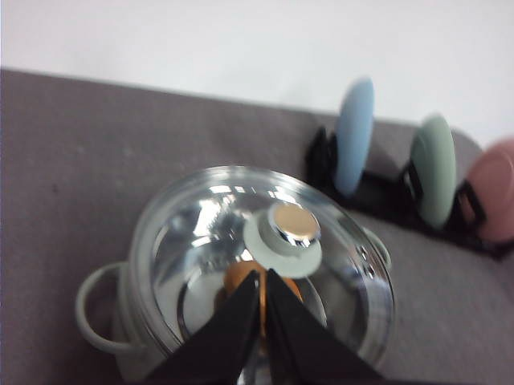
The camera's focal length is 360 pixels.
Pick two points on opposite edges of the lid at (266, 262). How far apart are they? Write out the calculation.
Physical size: about 24.5 cm
Edges: (130, 255), (385, 269)
Apparent size = sqrt((385 - 130)^2 + (269 - 255)^2) = 255 px
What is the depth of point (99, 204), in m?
0.487
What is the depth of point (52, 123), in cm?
56.9
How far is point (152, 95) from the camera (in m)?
0.718
